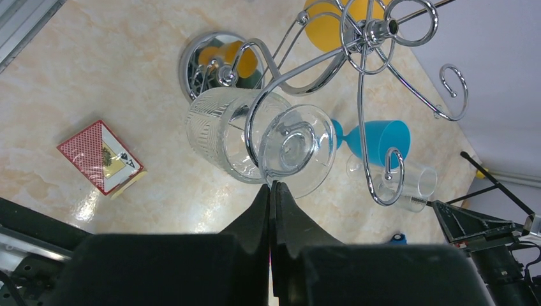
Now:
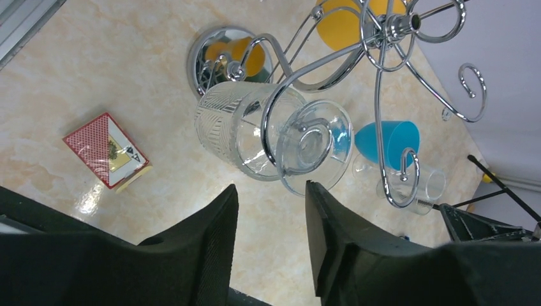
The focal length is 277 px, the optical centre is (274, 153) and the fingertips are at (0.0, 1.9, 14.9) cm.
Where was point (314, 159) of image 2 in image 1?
[298, 161]
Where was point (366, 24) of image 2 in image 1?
[347, 29]
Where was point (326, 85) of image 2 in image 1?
[313, 87]
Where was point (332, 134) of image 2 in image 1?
[314, 137]
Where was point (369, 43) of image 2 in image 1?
[350, 47]
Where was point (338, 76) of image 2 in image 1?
[324, 79]
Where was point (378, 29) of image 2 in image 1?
[359, 34]
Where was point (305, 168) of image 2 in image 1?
[289, 170]
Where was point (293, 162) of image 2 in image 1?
[276, 164]
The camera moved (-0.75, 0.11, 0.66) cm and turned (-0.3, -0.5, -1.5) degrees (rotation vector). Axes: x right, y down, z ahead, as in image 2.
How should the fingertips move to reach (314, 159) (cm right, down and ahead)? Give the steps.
Match in image 1: (298, 161)
Lens distortion: small
Without the rotation = (298, 161) rotated by (0.3, 0.5, 1.5) degrees = (300, 160)
Parallax in x = 300 − 314 = -14 px
Pixels from centre = 300 − 274 = 26 px
Depth = (focal length × move right − pixels from centre × move ahead) ÷ parallax = (277 × (-0.75) − 26 × 0.66) ÷ (-14) = (-207.75 − 17.16) ÷ (-14) = -224.91 ÷ (-14) = 16.1 cm
Right of the camera = (x − centre x) × depth ÷ focal length = (314 − 274) × 16.1 ÷ 277 = 2.3 cm
Down from the camera = (y − centre y) × depth ÷ focal length = (159 − 153) × 16.1 ÷ 277 = 0.3 cm
Offset = (right, down, depth) − fingertips = (2.3, 0.3, 16.1) − (0.0, 1.9, 14.9) = (2.3, -1.6, 1.2) cm
Is that point where the fingertips would close? no
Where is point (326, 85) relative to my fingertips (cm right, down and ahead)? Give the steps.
Match in image 1: (313, 87)
Lens distortion: small
Without the rotation = (313, 87) rotated by (0.3, 0.5, 1.5) degrees = (317, 86)
Parallax in x = 317 − 326 = -9 px, too small to triangulate
Estimated depth ≈ 24.8 cm
Right of the camera = (x − centre x) × depth ÷ focal length = (326 − 274) × 24.8 ÷ 277 = 4.7 cm
Down from the camera = (y − centre y) × depth ÷ focal length = (85 − 153) × 24.8 ÷ 277 = -6.1 cm
Offset = (right, down, depth) − fingertips = (4.7, -6.1, 24.8) − (0.0, 1.9, 14.9) = (4.7, -8.0, 9.9) cm
Is that point where the fingertips would close? no
